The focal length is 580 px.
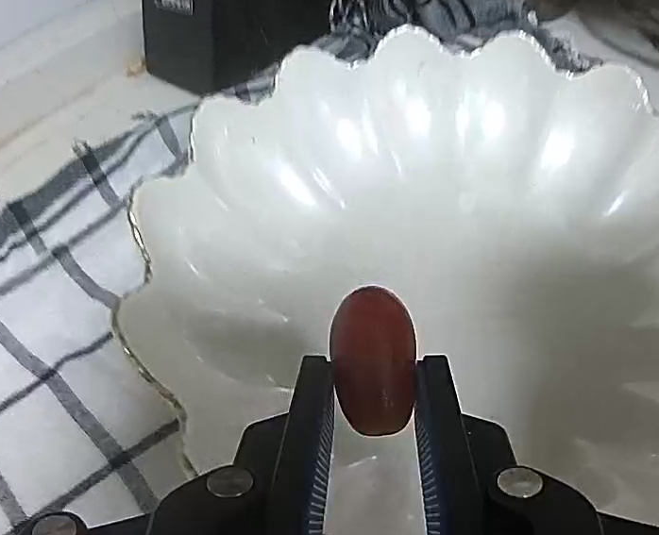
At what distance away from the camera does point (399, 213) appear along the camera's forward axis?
0.299 metres

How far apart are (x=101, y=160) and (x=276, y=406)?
20.8cm

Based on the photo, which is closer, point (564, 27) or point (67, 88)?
point (67, 88)

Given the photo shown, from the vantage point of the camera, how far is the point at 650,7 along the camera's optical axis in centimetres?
38.2

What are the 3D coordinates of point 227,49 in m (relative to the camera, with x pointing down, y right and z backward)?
(-0.144, -0.070, -0.364)

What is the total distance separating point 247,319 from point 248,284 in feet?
0.063

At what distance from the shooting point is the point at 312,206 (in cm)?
29.4

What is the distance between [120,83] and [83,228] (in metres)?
0.162

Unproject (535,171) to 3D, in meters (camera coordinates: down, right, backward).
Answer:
(-0.053, 0.114, -0.306)

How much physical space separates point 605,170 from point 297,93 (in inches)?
6.75

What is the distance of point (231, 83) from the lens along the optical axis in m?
0.384

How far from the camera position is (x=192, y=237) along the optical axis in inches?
9.52

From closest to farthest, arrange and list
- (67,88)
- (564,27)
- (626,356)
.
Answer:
(626,356)
(67,88)
(564,27)

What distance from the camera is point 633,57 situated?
42.8 cm

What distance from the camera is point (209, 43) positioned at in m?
0.356

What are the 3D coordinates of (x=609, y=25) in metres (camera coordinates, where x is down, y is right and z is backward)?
(-0.224, 0.260, -0.463)

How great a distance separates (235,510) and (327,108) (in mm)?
252

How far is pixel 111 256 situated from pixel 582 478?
25.0 cm

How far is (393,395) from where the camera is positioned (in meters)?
0.116

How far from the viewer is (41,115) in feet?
1.273

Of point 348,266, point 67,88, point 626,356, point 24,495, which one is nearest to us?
point 24,495

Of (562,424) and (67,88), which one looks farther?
(67,88)

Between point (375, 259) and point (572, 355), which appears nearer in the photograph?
point (572, 355)
